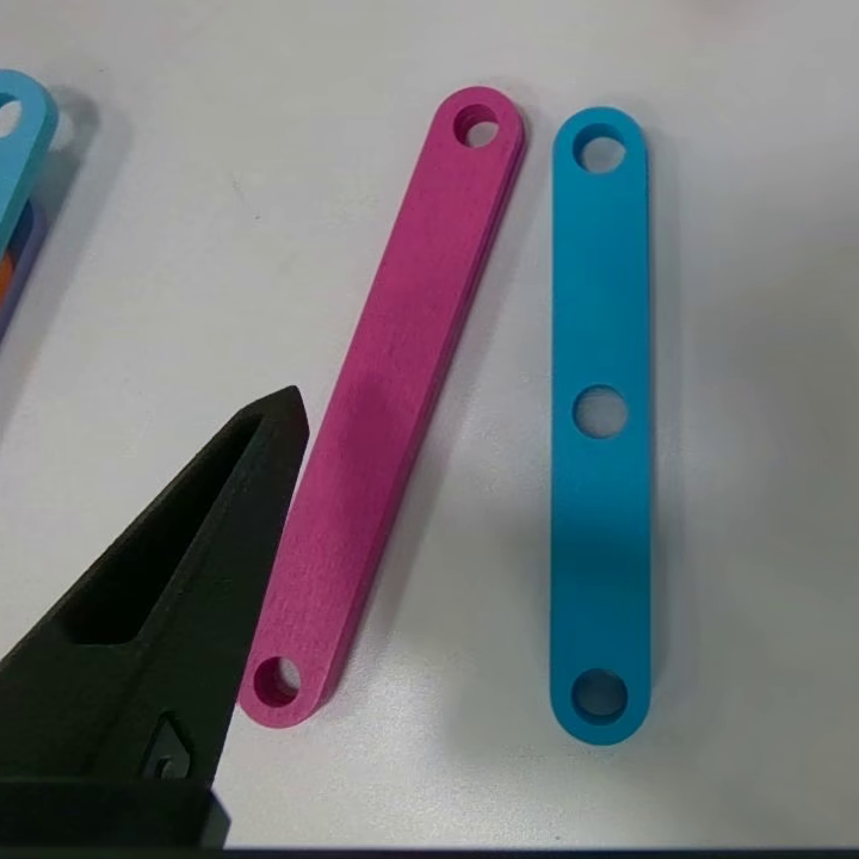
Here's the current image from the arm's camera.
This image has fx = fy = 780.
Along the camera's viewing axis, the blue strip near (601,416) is 0.148 metres out.
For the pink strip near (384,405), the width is 0.020 metres.
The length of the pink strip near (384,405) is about 0.127 metres.
